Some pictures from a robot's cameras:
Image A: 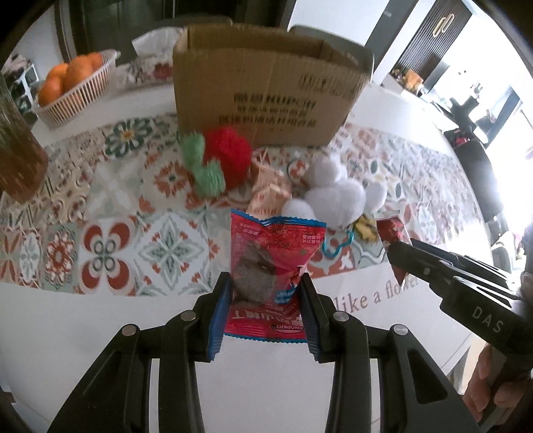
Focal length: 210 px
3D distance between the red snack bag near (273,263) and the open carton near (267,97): 193 mm.
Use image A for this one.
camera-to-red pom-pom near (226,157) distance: 212 mm.
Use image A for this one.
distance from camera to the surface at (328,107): 225 mm.
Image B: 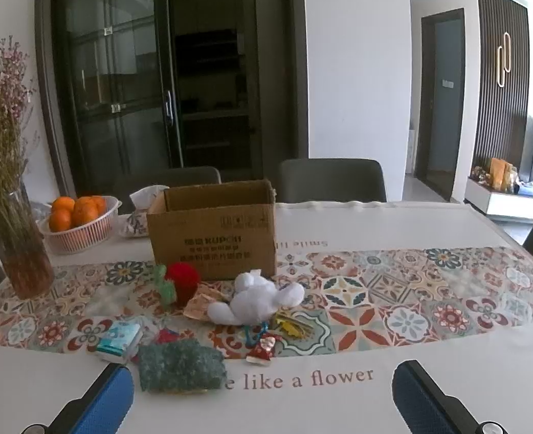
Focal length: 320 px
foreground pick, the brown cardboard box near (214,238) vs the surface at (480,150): The brown cardboard box near (214,238).
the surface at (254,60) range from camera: 1735 mm.
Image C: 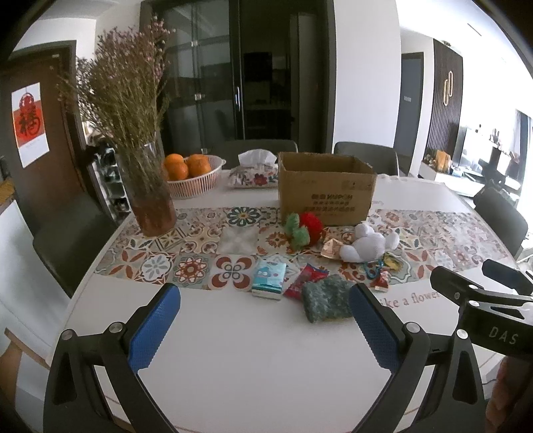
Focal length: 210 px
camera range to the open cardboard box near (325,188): 448 mm.
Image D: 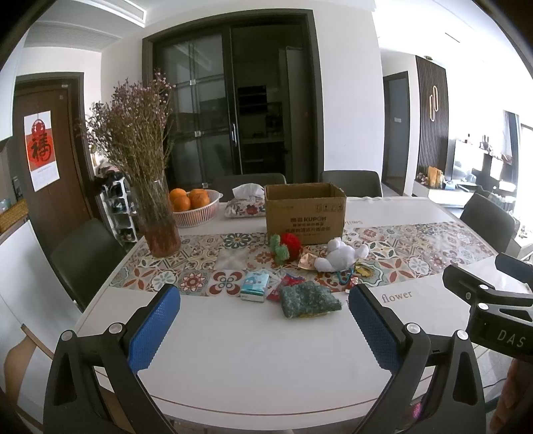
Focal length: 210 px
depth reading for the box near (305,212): 559 mm.
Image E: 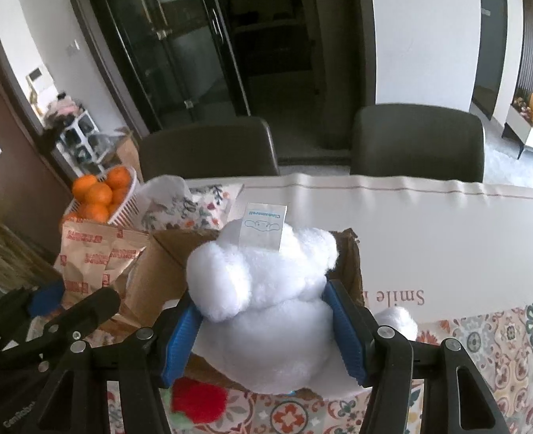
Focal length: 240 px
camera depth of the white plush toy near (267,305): 97 mm.
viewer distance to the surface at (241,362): 91 mm.
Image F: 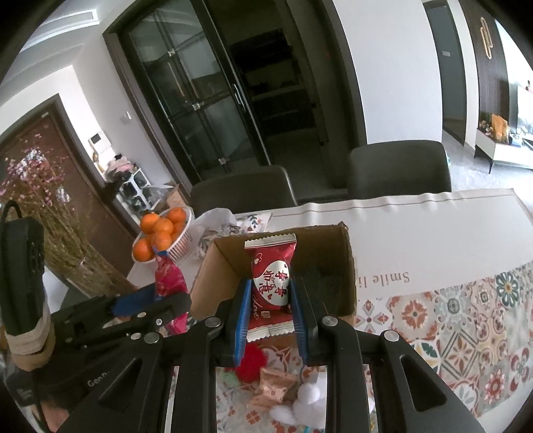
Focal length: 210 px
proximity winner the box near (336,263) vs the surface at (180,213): The box near (336,263).
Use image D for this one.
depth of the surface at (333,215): 564 mm.
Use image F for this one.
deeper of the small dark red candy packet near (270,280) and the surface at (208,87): The surface at (208,87).
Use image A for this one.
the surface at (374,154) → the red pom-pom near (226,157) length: 305 mm.
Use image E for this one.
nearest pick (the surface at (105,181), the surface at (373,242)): The surface at (373,242).
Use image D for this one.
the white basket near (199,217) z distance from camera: 776 mm.
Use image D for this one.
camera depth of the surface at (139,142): 441 mm.
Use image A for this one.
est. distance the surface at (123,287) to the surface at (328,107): 338 mm.
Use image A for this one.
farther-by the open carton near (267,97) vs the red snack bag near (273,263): 97 mm.
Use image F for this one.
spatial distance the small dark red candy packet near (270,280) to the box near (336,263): 257 mm.
